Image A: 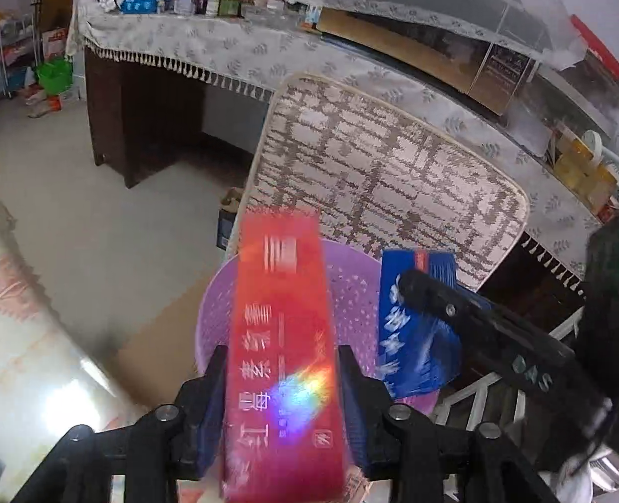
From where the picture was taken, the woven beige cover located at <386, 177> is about 15.8 inches away.
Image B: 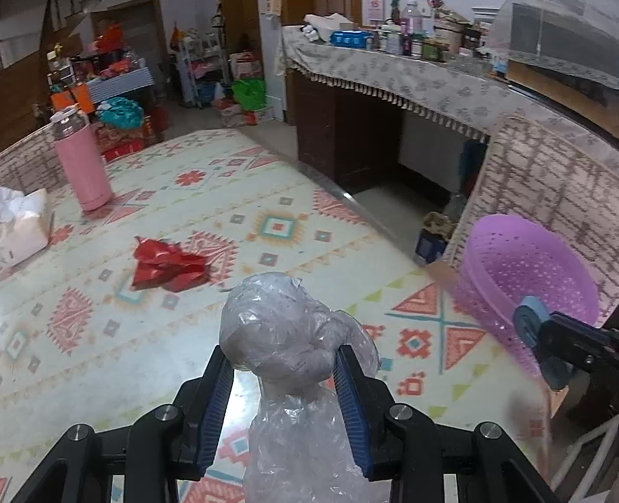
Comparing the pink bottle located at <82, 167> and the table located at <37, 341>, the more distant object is the pink bottle.
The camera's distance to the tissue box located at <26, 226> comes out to 12.8 inches.
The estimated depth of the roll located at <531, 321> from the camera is 5.7 inches.
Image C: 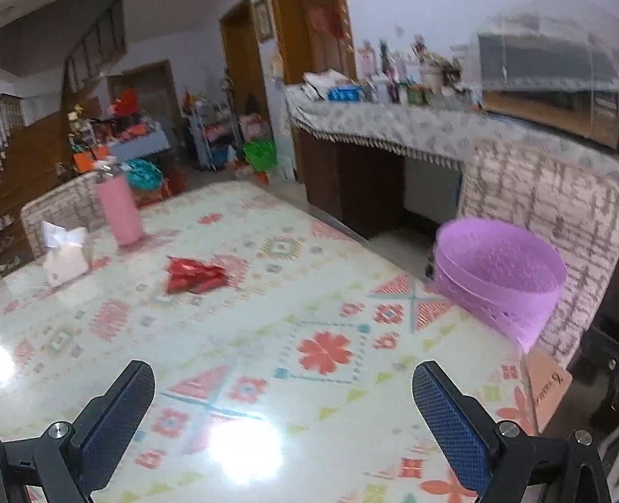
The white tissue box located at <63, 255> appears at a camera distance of 17.3 inches.
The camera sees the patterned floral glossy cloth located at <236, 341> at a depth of 12.2 inches.
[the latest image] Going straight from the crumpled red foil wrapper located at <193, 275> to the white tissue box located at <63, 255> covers 11.9 inches.
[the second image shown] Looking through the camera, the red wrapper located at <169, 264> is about 11.9 inches away.
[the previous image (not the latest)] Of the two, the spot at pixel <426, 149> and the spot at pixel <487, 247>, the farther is the spot at pixel <426, 149>.
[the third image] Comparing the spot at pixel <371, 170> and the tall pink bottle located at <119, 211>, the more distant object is the spot at pixel <371, 170>.
